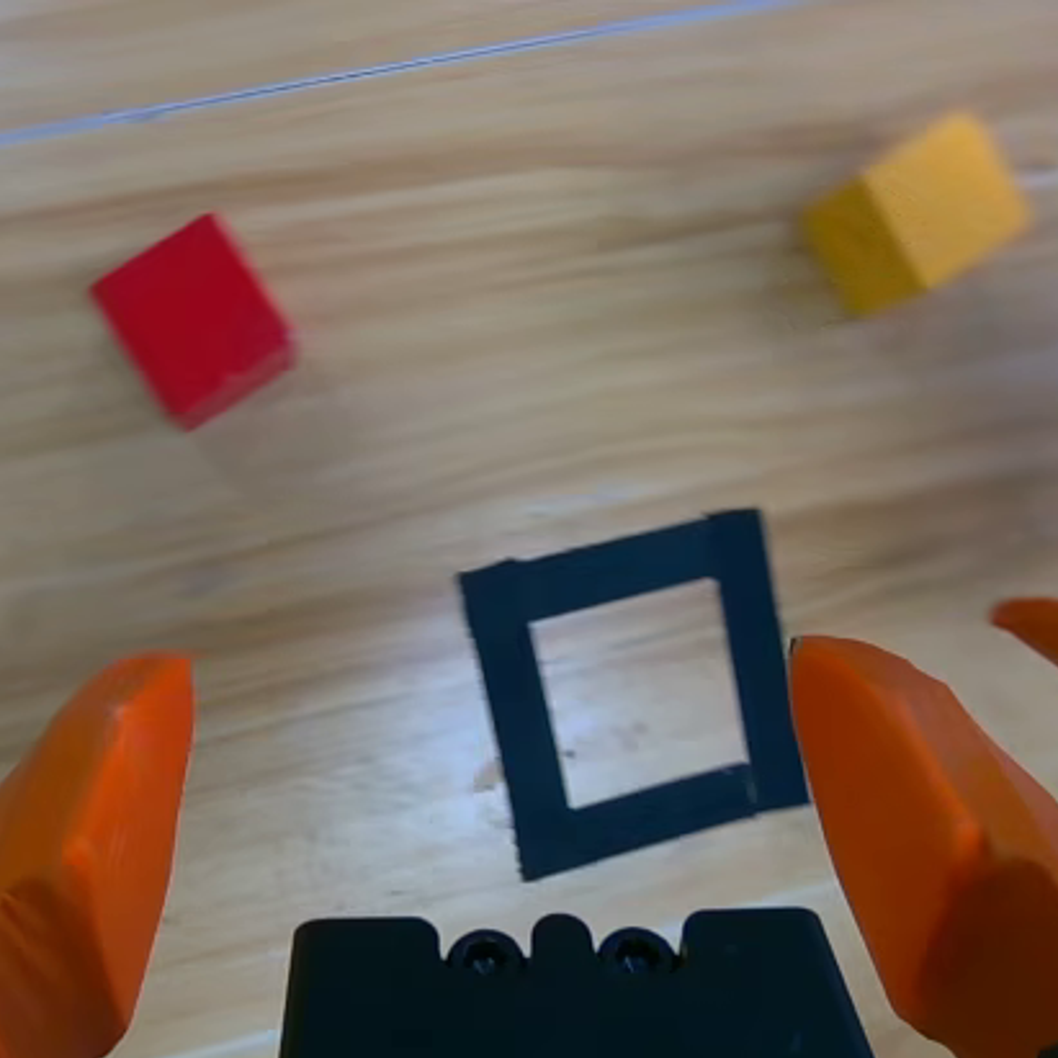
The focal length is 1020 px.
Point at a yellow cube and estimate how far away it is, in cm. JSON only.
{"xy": [938, 204], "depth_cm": 28.5}
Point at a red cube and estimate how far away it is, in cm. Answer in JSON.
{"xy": [194, 320], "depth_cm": 26.4}
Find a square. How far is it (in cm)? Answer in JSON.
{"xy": [516, 593], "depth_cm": 32.2}
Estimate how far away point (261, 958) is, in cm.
32.2
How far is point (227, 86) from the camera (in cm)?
29.8
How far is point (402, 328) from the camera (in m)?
0.311
